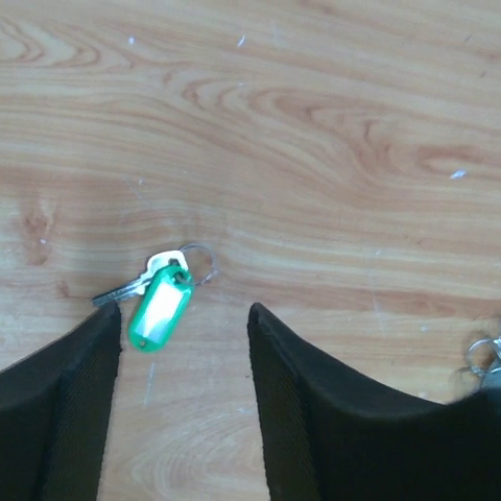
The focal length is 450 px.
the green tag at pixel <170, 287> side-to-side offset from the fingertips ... Left: 0.8 cm.
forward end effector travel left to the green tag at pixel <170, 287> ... 5.1 cm.
